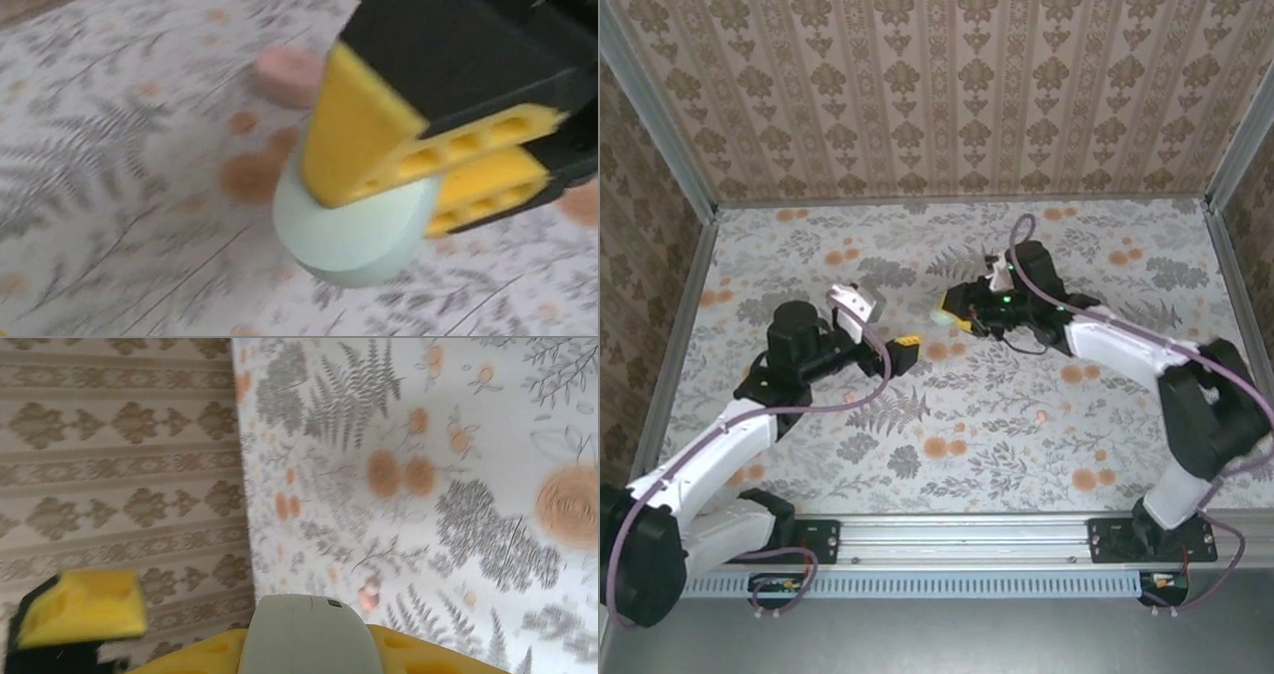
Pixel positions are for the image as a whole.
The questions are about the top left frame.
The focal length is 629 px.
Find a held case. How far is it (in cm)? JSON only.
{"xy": [346, 233], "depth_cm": 16.1}
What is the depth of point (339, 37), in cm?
16.0
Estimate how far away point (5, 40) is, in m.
0.509
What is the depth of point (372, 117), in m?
0.148
